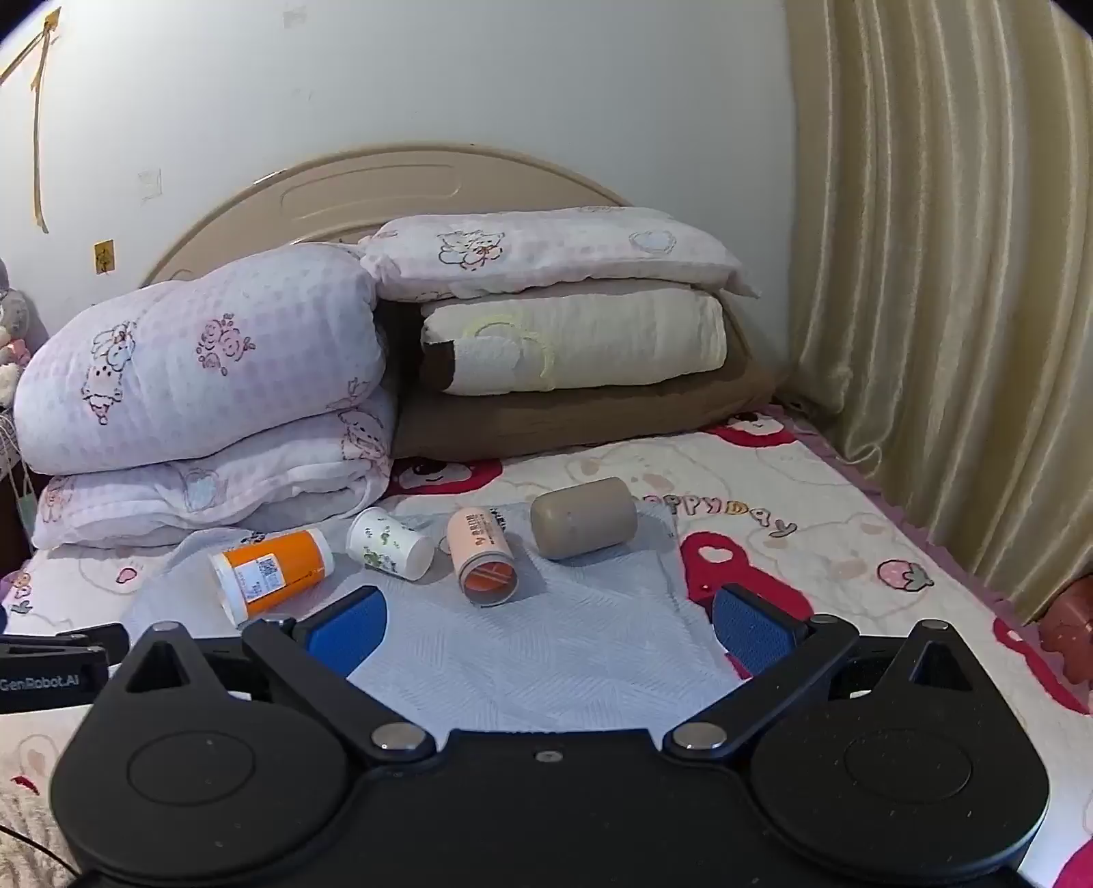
What length does the cup at <377, 541> have (centimeters)? A rough figure will do. approx. 10 centimetres
Find which of the headboard and the cup at <377, 541> lies farther from the camera. the headboard
